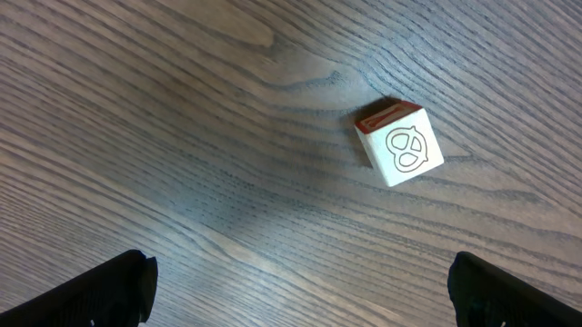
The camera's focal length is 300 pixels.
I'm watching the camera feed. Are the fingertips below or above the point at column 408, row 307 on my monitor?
above
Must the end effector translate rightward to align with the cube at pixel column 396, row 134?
yes
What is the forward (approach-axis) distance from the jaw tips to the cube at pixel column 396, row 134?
6 cm
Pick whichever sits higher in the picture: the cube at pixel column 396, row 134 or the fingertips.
the cube at pixel column 396, row 134
